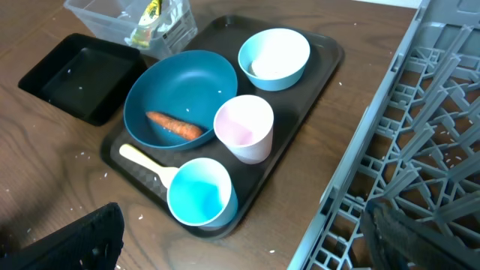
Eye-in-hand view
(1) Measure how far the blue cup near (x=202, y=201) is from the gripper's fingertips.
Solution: The Euclidean distance from the gripper fingertips to the blue cup near (x=202, y=201) is 254 millimeters.
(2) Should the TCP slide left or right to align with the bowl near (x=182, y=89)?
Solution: The bowl near (x=182, y=89) lies to the gripper's left.
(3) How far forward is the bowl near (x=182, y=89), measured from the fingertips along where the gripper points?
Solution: In the gripper's forward direction, the gap from the tips to the bowl near (x=182, y=89) measures 388 millimeters.
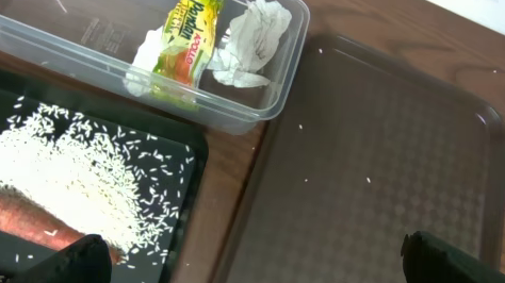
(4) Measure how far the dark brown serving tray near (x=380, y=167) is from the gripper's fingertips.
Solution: The Euclidean distance from the gripper fingertips to the dark brown serving tray near (x=380, y=167) is 346 millimeters.
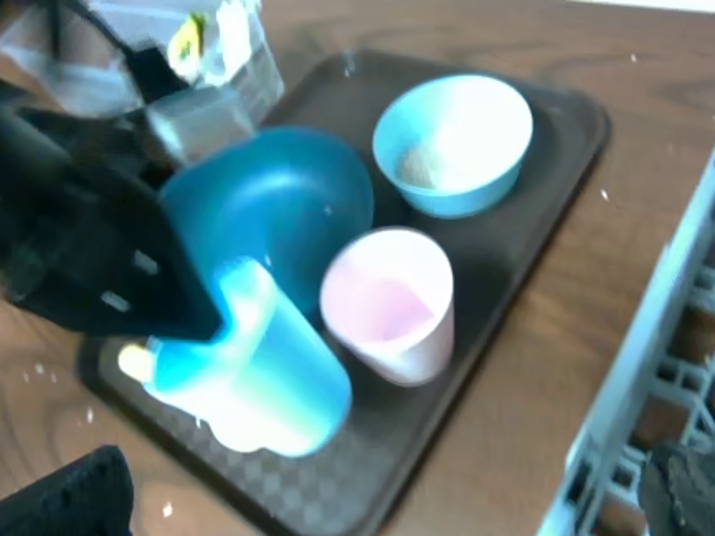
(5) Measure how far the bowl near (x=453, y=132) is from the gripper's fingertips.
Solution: The Euclidean distance from the gripper fingertips to the bowl near (x=453, y=132) is 395 millimeters.
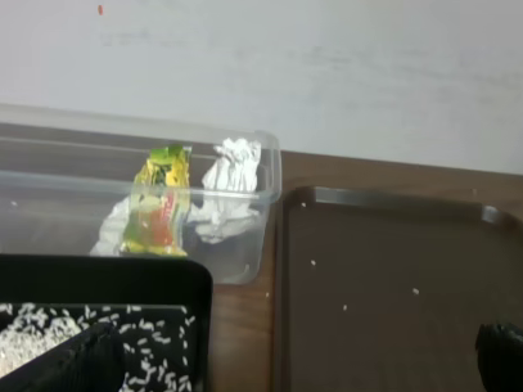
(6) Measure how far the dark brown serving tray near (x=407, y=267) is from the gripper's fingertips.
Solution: The Euclidean distance from the gripper fingertips to the dark brown serving tray near (x=407, y=267) is 342 millimeters.
